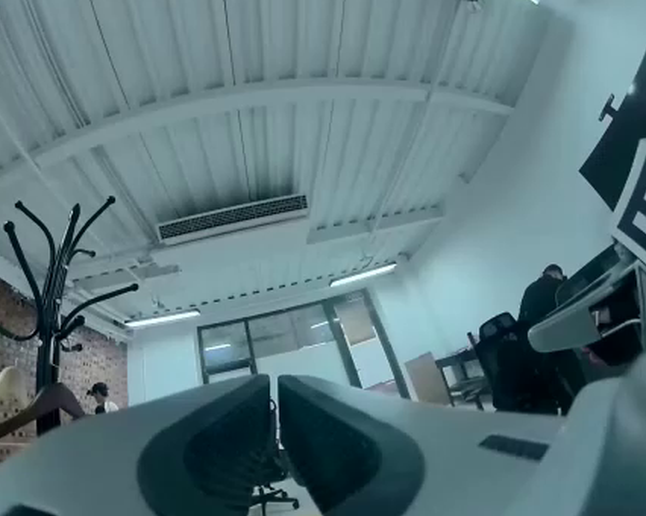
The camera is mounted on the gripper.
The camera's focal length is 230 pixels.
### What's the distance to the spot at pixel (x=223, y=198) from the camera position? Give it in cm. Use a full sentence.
Seen from the camera, the spot at pixel (x=223, y=198) lies at a depth of 404.4 centimeters.

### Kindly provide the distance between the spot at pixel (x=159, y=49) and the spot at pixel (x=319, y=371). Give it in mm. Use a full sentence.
distance from the spot at pixel (x=159, y=49) to the spot at pixel (x=319, y=371) is roughly 9682 millimeters

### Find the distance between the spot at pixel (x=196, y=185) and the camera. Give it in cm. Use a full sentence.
Along the camera's viewing axis, the spot at pixel (x=196, y=185) is 353.2 centimeters out.

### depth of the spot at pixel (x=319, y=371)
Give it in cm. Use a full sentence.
Seen from the camera, the spot at pixel (x=319, y=371) lies at a depth of 838.3 centimeters.

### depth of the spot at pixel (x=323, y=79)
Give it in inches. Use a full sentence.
From where the picture was taken, the spot at pixel (x=323, y=79) is about 109.1 inches away.

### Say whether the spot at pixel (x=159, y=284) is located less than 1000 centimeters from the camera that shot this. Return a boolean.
True

